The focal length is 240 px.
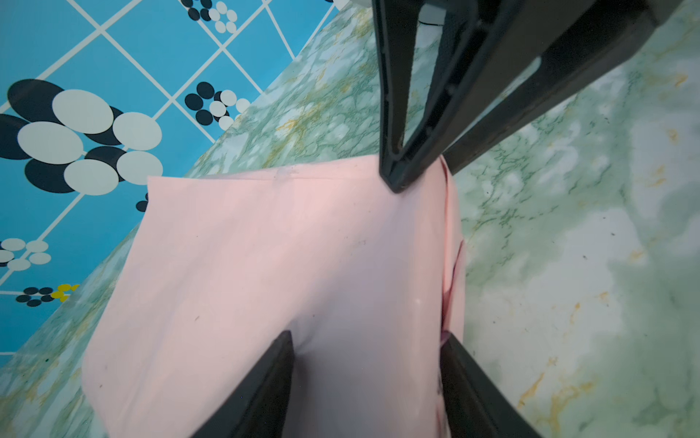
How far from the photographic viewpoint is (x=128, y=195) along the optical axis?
40.8cm

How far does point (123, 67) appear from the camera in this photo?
33.9cm

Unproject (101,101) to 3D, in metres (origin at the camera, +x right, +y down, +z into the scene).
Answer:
(-0.370, -0.132, 0.343)

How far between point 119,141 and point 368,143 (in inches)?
15.81

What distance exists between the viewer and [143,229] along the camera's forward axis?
7.64 inches

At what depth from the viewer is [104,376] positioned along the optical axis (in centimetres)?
14.9

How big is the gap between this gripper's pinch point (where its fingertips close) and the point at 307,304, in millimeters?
28

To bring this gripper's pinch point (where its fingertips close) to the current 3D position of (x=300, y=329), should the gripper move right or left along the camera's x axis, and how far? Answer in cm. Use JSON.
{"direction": "left", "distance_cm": 2.5}

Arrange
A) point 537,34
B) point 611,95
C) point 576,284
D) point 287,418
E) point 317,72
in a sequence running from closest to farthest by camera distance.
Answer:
point 537,34
point 287,418
point 576,284
point 611,95
point 317,72

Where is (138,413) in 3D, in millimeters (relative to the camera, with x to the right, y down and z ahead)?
(-118, 102, 127)

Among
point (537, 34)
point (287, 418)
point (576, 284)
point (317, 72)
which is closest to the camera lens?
point (537, 34)

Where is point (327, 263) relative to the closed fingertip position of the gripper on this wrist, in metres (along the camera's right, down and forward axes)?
(-0.016, -0.026, 0.017)

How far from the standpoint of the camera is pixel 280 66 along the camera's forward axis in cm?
44.6

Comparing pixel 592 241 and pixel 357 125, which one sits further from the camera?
pixel 357 125

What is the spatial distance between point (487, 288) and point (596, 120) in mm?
123

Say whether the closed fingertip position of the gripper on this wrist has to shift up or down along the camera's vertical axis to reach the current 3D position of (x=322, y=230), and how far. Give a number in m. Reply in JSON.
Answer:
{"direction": "up", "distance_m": 0.038}

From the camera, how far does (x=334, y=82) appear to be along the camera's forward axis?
1.052ft

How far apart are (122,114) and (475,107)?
495 mm

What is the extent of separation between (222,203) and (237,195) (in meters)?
0.016

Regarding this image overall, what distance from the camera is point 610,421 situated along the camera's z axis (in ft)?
0.329

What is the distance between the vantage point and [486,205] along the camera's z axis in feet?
0.532

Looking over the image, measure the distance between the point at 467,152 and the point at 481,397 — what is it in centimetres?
7.7

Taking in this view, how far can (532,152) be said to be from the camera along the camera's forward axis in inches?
6.49

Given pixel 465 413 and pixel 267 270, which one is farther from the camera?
pixel 267 270

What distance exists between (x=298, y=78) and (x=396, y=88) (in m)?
0.334

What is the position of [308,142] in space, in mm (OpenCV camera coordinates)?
(-66, -66, 285)

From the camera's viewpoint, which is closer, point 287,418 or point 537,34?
point 537,34
